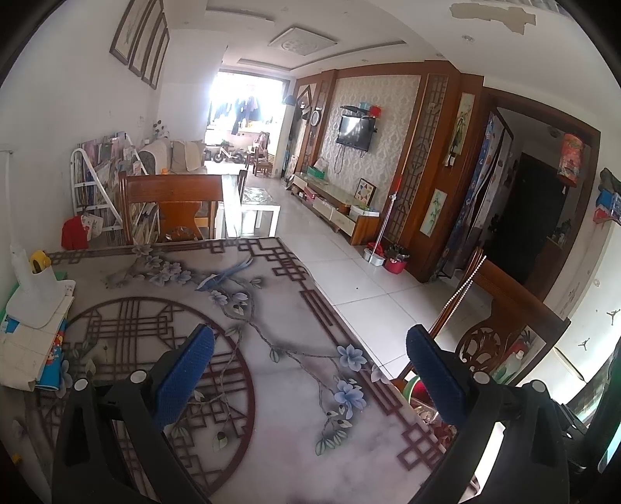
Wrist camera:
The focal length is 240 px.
[request] depth of the surface at (314, 113) relative to the surface at (479, 243), how much more
[meters]
[reply] 0.95
[request] Could you estimate how far the surface at (406, 302) is from the camera in meters?
[reply] 1.98
[request] For this image, determine the depth of the surface at (286, 185). [meters]
[reply] 4.36
[request] Is it the case that the surface at (346, 189) lies farther from the camera than the surface at (141, 214)? Answer yes or no.
[reply] yes
[request] What's the camera's distance to the surface at (237, 356) in meters?
[reply] 0.38
[request] The surface at (479, 243) and the surface at (314, 113): distance in meters?
[reply] 3.50
